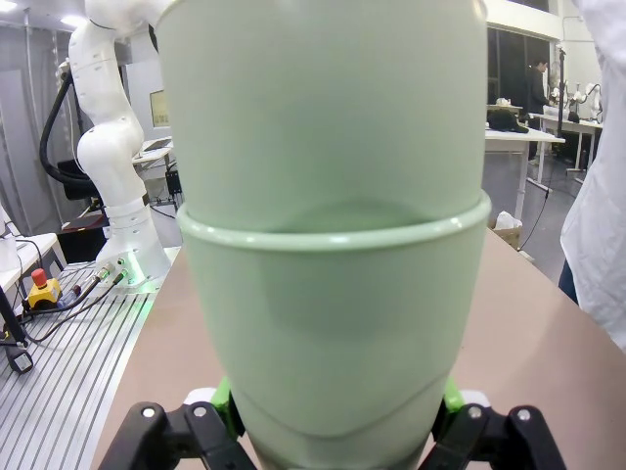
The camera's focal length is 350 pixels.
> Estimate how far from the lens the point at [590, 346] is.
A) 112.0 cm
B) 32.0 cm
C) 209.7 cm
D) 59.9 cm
B
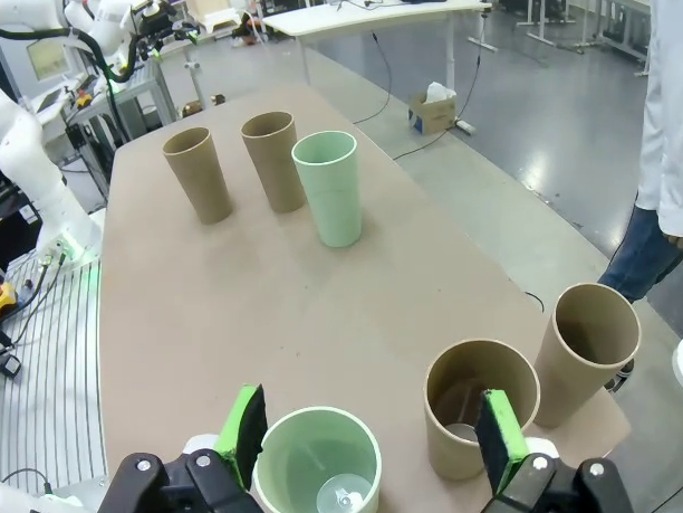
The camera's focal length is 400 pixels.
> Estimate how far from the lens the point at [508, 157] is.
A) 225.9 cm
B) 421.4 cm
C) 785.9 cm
A
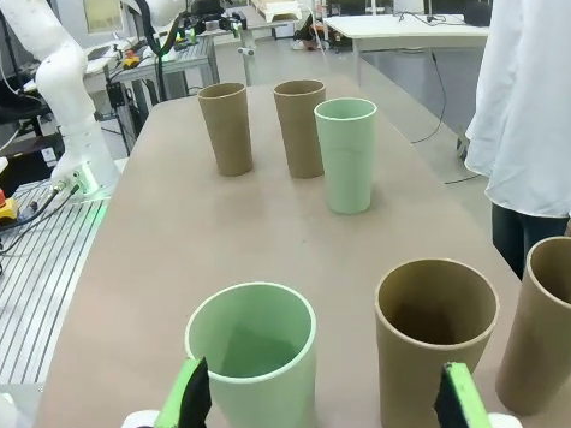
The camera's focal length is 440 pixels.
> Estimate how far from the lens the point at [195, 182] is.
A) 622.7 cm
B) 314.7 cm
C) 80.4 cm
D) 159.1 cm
C
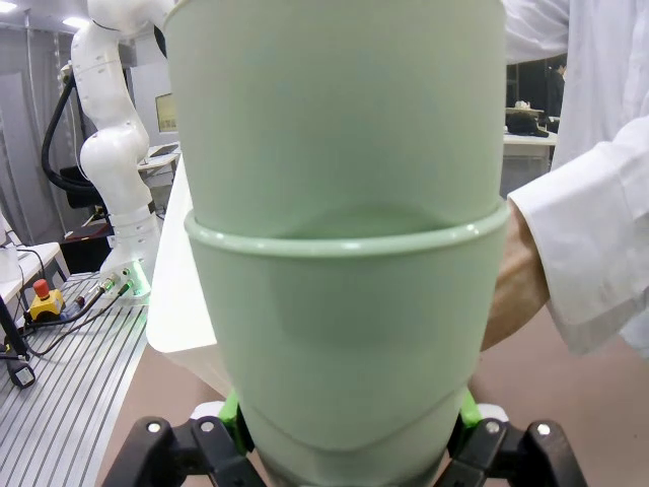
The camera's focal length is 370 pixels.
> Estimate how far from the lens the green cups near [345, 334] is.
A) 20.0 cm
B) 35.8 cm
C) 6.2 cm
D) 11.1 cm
C
